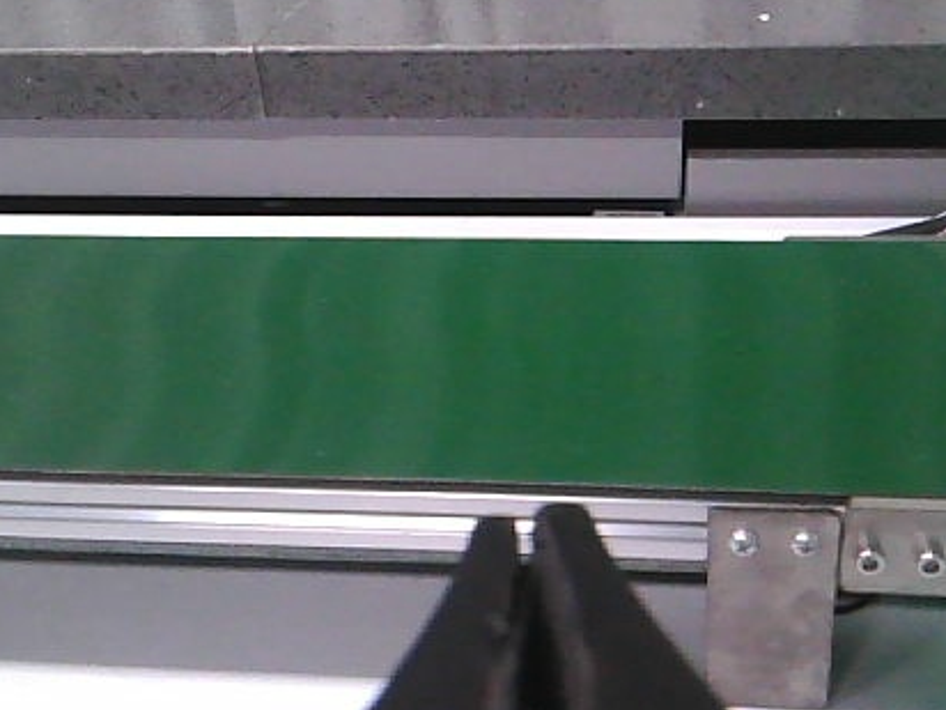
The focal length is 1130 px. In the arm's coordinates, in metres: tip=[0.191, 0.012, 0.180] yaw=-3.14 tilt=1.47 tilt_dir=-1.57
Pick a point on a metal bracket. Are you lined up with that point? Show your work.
Metal bracket: pixel (770, 557)
Where the gripper would land if it went straight down: below the picture
Offset right in the picture ≈ 0.059 m
Offset up in the picture ≈ 0.145 m
Picture right, in the arm's axes = (cos(yaw), sin(yaw)) = (cos(-3.14), sin(-3.14)) = (-1.000, -0.002)
Picture up, in the arm's axes = (-sin(yaw), cos(yaw)) = (0.002, -1.000)
Move = offset right * picture right + offset up * picture up = 0.059 * (-1.000, -0.002) + 0.145 * (0.002, -1.000) = (-0.059, -0.145) m
Target = tip + move = (0.191, 0.012) + (-0.059, -0.145) = (0.132, -0.133) m
Distance to move = sqrt((-0.059)^2 + (-0.145)^2) = 0.157 m
Lined up (within 0.02 m)? 0.157 >= 0.02, so no
